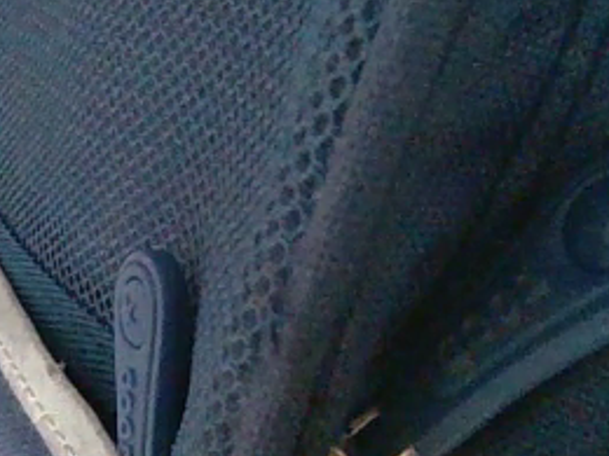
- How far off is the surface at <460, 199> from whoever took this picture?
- About 8.0 cm
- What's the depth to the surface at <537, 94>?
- About 7.8 cm
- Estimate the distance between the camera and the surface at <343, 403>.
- About 8.1 cm
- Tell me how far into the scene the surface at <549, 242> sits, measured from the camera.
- About 8.0 cm
